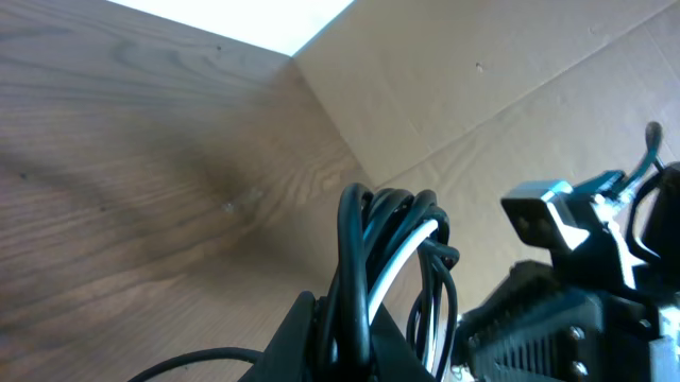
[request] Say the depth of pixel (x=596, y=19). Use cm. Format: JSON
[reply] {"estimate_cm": 69.1}
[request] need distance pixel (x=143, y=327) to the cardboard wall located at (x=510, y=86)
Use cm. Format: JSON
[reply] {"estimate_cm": 80.6}
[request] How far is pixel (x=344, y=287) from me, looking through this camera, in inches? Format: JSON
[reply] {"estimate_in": 3.1}
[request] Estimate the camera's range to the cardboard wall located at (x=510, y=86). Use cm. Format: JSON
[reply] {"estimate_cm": 76.9}
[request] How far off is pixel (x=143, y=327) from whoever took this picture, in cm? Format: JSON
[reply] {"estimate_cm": 27.0}
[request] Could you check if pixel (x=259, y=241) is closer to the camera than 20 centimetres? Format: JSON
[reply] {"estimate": false}
